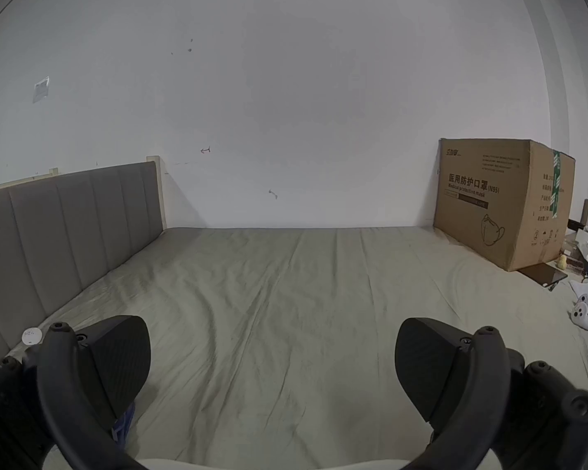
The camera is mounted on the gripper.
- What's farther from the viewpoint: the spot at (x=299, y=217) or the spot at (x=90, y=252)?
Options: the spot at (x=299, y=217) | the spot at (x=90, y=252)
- the spot at (x=299, y=217)
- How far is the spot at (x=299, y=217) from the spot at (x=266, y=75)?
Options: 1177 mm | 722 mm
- 722 mm
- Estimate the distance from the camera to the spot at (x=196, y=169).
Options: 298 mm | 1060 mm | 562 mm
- 1060 mm
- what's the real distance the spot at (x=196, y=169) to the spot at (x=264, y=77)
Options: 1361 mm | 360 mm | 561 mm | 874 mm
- 561 mm
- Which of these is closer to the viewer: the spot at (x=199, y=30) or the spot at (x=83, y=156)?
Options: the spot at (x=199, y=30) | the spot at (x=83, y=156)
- the spot at (x=199, y=30)
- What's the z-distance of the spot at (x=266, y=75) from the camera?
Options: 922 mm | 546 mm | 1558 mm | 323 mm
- 922 mm
